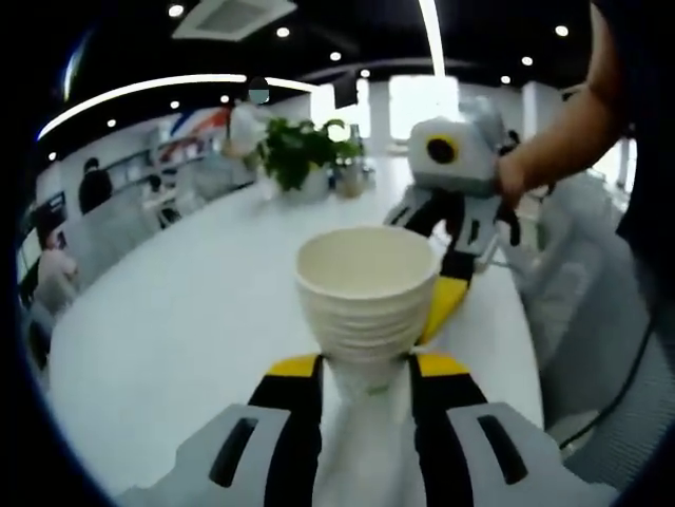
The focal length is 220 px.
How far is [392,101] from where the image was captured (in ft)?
14.343

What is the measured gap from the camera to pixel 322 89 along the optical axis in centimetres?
472.1

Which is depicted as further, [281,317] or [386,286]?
[281,317]

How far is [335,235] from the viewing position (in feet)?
0.412

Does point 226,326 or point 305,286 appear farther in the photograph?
point 226,326

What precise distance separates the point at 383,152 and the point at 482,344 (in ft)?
18.530

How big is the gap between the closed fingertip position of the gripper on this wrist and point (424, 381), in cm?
5.3

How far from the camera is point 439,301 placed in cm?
14.5

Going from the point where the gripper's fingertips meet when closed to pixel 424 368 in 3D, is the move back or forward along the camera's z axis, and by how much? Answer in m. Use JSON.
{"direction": "back", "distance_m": 0.034}

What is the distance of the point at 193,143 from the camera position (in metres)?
3.626

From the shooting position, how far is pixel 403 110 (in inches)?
173.07

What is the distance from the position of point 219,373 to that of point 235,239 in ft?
1.321

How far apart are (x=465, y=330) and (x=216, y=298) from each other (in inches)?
14.88

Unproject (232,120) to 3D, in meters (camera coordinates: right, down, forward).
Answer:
(-0.828, -0.904, 1.083)

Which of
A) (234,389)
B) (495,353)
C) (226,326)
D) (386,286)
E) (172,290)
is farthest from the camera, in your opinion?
(172,290)

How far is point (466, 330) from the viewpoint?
244 millimetres

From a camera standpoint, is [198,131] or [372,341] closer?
[372,341]

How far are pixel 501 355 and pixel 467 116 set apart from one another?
0.246 metres

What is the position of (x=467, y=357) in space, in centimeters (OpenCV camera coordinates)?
(11.9, 10.8, 21.1)

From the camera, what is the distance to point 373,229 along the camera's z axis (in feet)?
0.428

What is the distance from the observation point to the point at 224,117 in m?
4.096

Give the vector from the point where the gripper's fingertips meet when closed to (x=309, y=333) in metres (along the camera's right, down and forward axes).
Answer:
(-0.059, 0.039, 0.136)

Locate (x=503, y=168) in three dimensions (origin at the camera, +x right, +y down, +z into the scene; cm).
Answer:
(15.4, -9.8, 19.0)

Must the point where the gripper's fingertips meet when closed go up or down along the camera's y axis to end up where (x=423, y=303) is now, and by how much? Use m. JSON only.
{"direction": "up", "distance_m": 0.032}

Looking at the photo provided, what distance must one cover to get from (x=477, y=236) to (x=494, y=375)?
0.150 meters

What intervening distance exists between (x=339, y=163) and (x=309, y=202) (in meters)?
0.167

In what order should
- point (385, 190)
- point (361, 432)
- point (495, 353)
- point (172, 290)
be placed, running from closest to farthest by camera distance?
point (361, 432) < point (495, 353) < point (172, 290) < point (385, 190)
